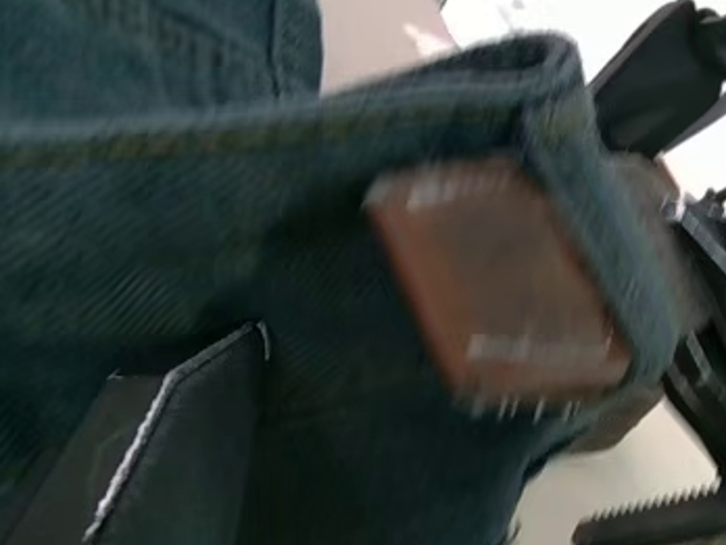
Length of the straight line joining the braided belt seen at (491, 285) and the surface at (514, 145)? A rough figure will do. Reply in plain English. -> Straight line: 16mm.
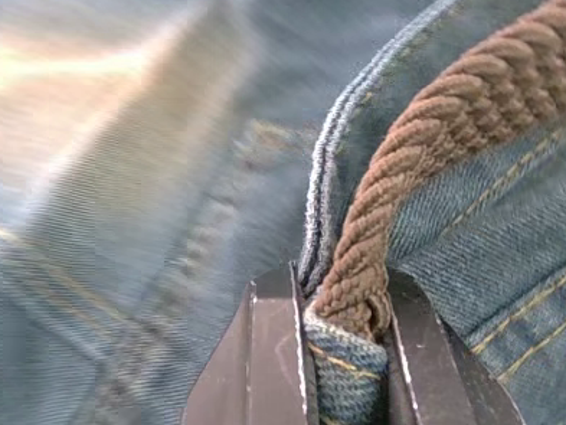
Length of the straight line joining the surface at (78, 368) and the braided belt seen at (509, 81)? A rough figure will do. Reply in plain English. -> Straight line: 104mm.
